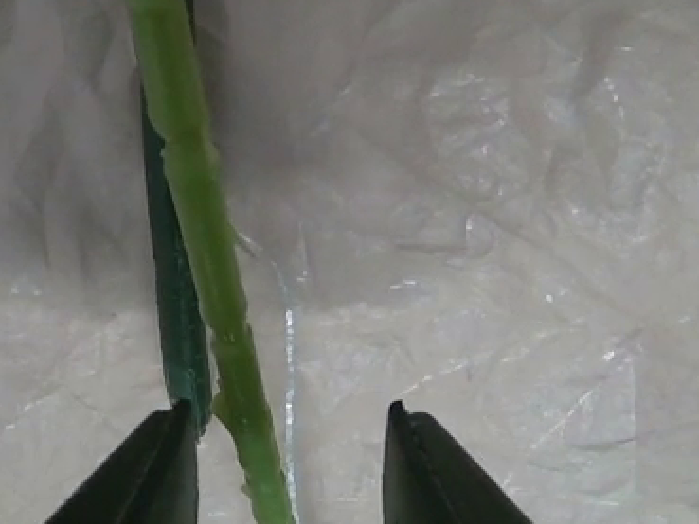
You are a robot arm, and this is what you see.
Looking through the camera, the spot at pixel <216, 335> is about 102 millimeters away.
Of the spot at pixel <588, 458> and the spot at pixel <614, 127>, the one with the larger depth is the spot at pixel <588, 458>.
As the crow flies, the spot at pixel <216, 335> to the spot at pixel <160, 17> is 43 millimeters.
From the viewpoint, the spot at pixel <679, 159> is farther than the spot at pixel <160, 17> by approximately 23 millimeters.
The camera is separated from the spot at pixel <110, 50> by 88 millimeters.
The real-world distance between the spot at pixel <614, 127> and the spot at pixel <679, 159> is approximately 11 millimeters.
Seen from the camera, the spot at pixel <232, 110> lies at a depth of 94 millimeters.
